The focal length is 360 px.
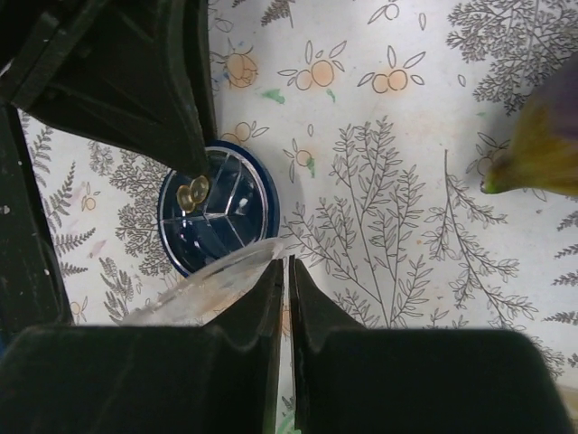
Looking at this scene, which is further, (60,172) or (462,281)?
(60,172)

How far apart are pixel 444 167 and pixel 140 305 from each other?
7.58 inches

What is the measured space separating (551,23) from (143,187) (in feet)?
0.716

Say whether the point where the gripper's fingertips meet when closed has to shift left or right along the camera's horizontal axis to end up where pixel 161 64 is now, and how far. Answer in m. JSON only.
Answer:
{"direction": "left", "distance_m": 0.043}

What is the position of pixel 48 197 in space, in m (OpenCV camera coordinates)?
(-0.157, -0.015, 0.229)

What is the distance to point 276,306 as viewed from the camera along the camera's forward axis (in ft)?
0.320

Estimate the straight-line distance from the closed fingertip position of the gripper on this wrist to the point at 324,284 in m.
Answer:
0.048

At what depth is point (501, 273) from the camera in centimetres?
16.8

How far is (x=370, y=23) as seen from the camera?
0.168m

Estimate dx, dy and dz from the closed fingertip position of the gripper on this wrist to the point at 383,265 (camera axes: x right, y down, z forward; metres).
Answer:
(0.049, 0.004, 0.032)

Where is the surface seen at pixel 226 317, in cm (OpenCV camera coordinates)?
(-1.5, 2.3, 8.5)

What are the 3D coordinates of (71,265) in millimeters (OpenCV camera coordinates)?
(-143, 29, 232)

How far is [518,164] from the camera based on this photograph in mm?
133

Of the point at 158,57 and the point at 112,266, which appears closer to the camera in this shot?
the point at 158,57

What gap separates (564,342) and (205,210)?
0.187m

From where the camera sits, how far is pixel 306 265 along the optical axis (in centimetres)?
19.2

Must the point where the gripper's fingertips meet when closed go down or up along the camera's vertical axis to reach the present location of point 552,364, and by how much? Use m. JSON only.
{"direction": "down", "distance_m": 0.049}

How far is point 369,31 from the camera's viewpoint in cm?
16.9

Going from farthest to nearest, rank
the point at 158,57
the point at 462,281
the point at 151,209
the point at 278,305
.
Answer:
1. the point at 151,209
2. the point at 462,281
3. the point at 158,57
4. the point at 278,305

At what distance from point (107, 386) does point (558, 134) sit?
14.5 centimetres

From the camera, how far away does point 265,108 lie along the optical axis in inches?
7.33

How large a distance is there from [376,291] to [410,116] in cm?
8.9

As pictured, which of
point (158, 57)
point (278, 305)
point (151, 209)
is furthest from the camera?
point (151, 209)

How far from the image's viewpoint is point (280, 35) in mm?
180

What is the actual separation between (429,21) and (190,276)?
0.568 feet

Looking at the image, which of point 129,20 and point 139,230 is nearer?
point 129,20

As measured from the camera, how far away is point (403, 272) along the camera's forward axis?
17.9 centimetres
